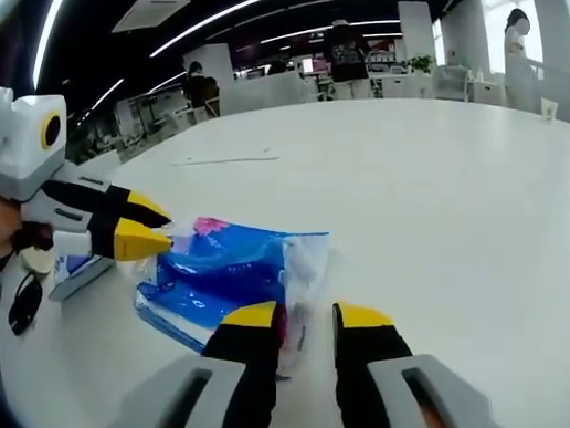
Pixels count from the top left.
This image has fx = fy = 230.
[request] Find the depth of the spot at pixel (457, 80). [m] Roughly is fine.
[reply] 1.8
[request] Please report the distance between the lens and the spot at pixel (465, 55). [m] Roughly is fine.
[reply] 2.7
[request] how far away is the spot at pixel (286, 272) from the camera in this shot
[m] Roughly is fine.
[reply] 0.1
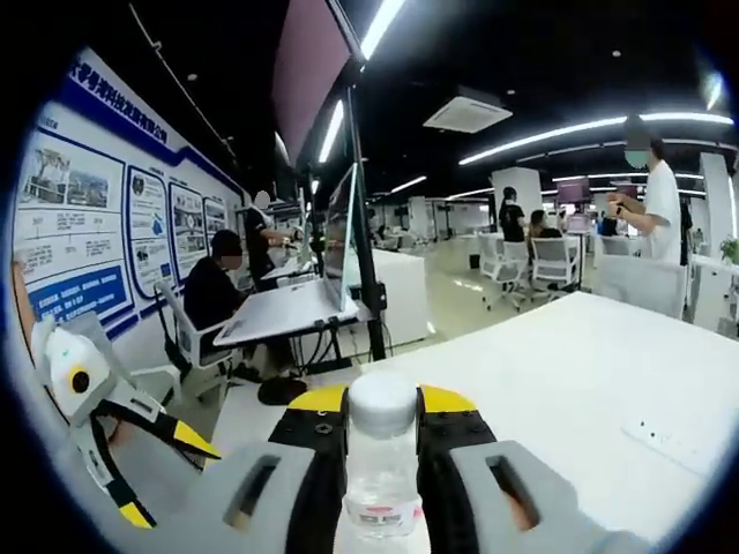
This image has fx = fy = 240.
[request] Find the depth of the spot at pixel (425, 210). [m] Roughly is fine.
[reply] 5.0
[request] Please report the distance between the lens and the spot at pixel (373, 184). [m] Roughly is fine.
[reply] 4.9
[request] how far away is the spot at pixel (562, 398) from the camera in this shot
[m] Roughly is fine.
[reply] 0.3
